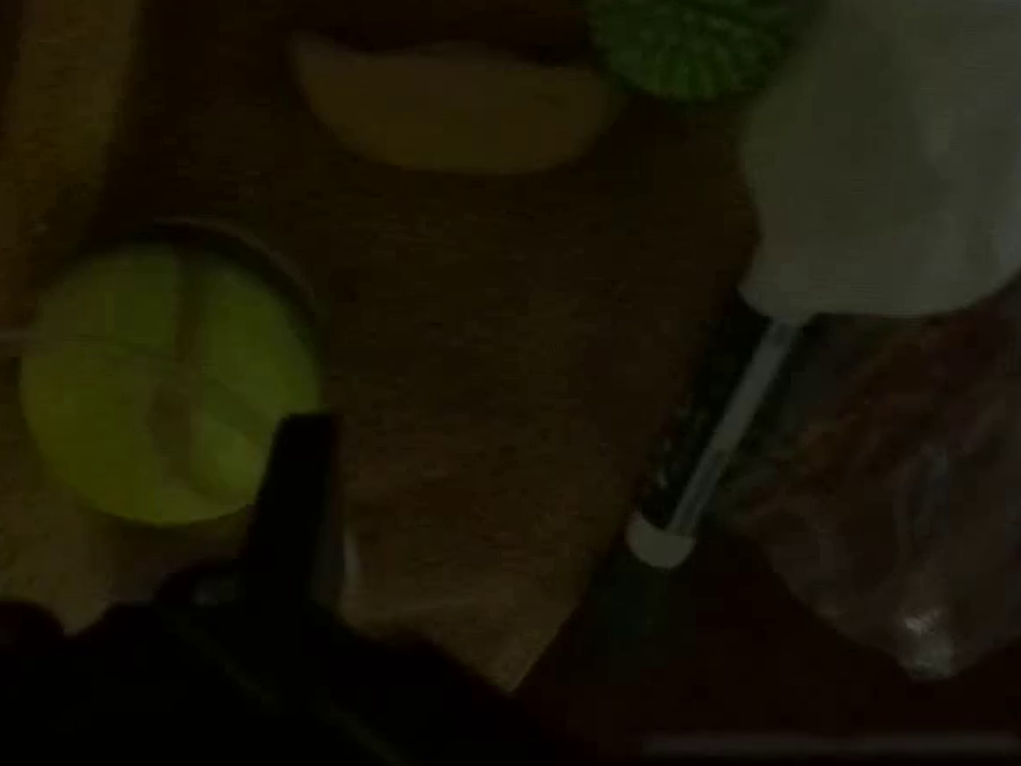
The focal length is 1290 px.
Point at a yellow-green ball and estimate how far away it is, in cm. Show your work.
Location: (173, 354)
Edges: (79, 494), (244, 264)
Size in pixels = sqrt((244 - 79)**2 + (494 - 264)**2) = 283 px
Real size ~ 5.8 cm
Depth = focal length * real size / size in pixels = 1290 * 5.8 / 283 = 26.4 cm
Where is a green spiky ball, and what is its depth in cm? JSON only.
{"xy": [696, 2], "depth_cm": 23.2}
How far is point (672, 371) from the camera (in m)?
0.30
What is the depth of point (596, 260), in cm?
28.8
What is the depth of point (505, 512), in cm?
32.3
